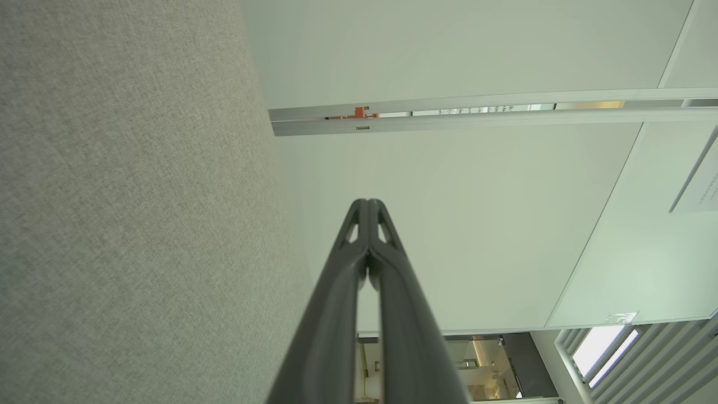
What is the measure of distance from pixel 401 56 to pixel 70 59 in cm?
61.6

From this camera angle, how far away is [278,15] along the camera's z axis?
60.1 centimetres

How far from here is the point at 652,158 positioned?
71.9 centimetres

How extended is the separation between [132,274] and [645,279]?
1447 mm

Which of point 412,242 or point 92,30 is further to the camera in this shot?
point 412,242

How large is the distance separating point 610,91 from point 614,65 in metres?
0.06

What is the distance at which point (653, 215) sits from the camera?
81.4 centimetres

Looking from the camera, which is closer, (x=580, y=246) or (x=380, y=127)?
(x=380, y=127)

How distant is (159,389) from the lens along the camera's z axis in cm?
17.8

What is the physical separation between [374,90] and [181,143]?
551mm

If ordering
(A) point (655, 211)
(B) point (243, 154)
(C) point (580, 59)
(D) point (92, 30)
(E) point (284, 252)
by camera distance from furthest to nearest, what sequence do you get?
(A) point (655, 211) > (C) point (580, 59) > (E) point (284, 252) > (B) point (243, 154) > (D) point (92, 30)

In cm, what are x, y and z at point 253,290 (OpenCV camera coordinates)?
(-11.8, 10.9, 30.5)

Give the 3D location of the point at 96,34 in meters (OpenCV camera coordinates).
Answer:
(-0.144, -0.087, 0.142)

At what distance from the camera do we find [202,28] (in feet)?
0.77

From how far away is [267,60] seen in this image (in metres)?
0.65

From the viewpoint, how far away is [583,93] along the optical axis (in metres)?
0.63

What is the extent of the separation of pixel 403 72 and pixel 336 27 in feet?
0.60

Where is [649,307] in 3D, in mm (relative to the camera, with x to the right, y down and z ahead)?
(1156, 454, 1022)

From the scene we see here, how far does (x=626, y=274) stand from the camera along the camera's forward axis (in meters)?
0.95

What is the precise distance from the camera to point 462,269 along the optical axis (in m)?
0.98

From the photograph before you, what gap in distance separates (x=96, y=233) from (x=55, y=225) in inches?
0.80

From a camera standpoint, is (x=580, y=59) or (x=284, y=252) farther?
(x=580, y=59)

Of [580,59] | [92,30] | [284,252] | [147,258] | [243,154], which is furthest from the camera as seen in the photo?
[580,59]
